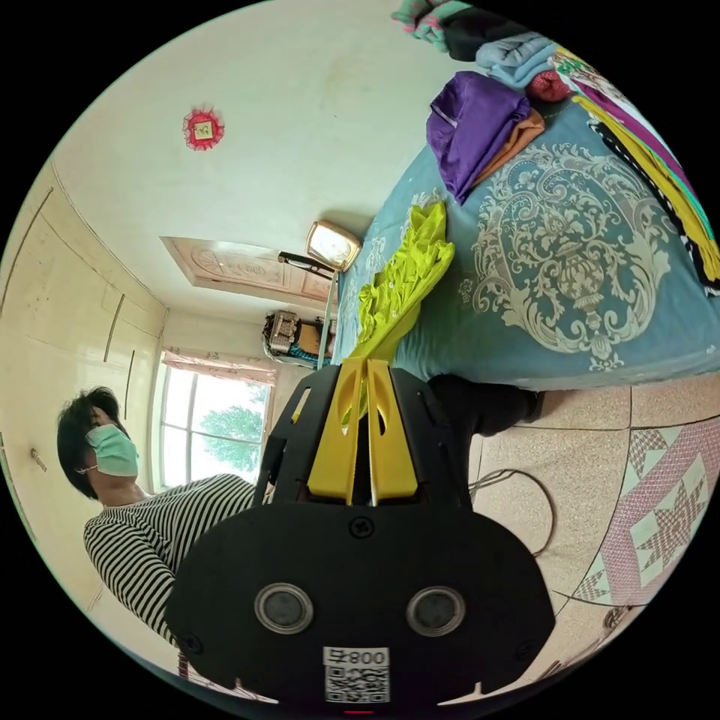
I need to know which is nearer the camera, point (532, 397) or point (225, 421).
point (532, 397)

Compute the depth of point (485, 347) in camera coordinates. (in cm) Roughly is fine.
38 centimeters

I'm checking: point (298, 373) further than 900 centimeters from the camera? Return a boolean.
false

Depth-wise, how much farther is point (242, 438) than point (496, 265) (cm)? Roughly is fine.
337 centimeters

Please tell me the depth of point (241, 331) as seen from the camera. (in cm) Roughly is fine.
371 centimeters

Kindly provide the distance between point (241, 331) and point (298, 373). (in cm) Roughly is fine.
145 centimeters

dist point (225, 421) to point (242, 438) (cm)? Roughly is fine.
50 centimeters

